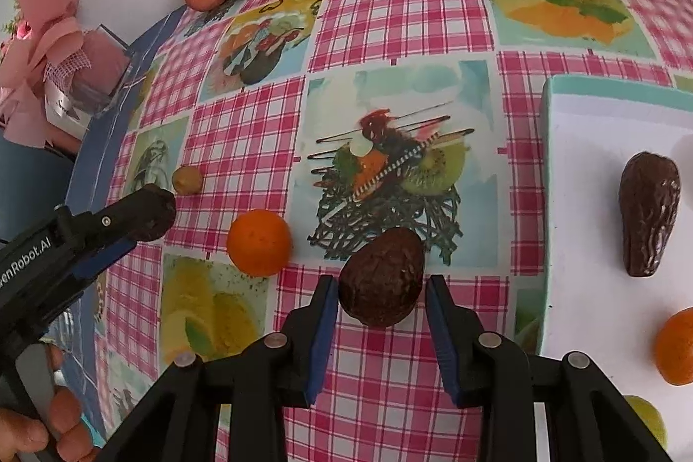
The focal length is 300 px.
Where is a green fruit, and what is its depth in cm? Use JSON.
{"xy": [439, 168], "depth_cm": 15.1}
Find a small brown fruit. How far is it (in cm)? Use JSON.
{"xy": [186, 179], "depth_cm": 18.8}
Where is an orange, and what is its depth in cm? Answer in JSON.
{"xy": [257, 240], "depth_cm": 14.2}
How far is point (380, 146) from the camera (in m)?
0.164
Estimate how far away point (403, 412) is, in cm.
12.4
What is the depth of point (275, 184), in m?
0.180
